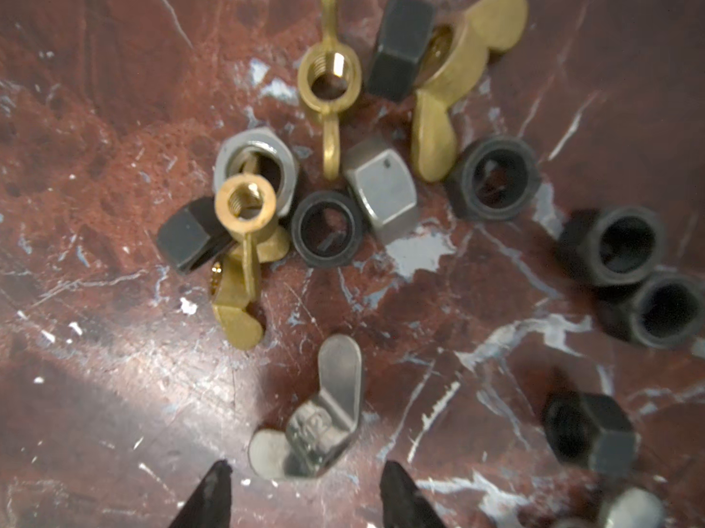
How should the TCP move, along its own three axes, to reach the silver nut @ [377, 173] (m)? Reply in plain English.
To get to the silver nut @ [377, 173]: 0.016 m right, 0.076 m up and 0.019 m forward.

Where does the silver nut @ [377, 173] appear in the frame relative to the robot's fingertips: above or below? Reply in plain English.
The silver nut @ [377, 173] appears above the robot's fingertips in the frame.

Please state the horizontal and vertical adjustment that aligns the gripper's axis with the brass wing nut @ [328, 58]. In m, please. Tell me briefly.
The offset is 0.005 m right and 0.101 m up.

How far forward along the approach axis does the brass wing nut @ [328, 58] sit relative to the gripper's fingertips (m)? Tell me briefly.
0.041 m along the approach axis.

